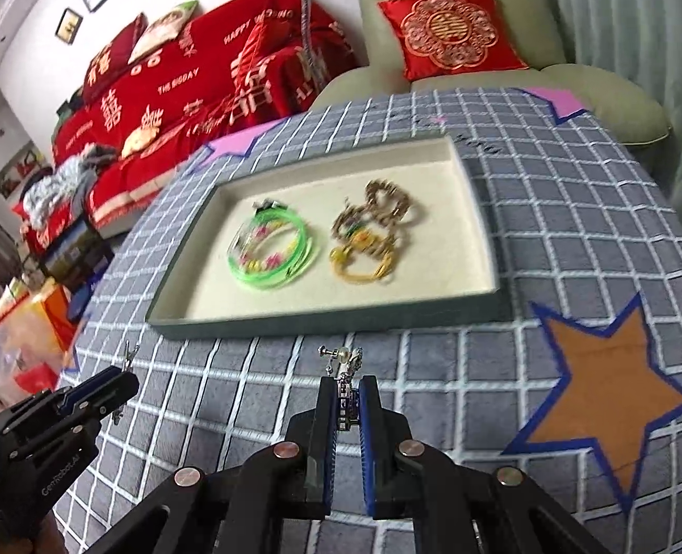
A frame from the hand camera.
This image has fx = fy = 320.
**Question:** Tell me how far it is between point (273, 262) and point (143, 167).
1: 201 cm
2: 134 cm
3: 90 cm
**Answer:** 2

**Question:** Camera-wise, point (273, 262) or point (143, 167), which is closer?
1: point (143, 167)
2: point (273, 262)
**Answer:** 2

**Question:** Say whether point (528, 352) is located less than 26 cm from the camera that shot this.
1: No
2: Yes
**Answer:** 2

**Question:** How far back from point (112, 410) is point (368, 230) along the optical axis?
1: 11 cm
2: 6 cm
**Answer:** 1

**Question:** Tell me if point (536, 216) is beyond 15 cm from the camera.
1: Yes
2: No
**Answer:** 1

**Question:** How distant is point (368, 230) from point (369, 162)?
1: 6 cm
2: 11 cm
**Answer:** 2

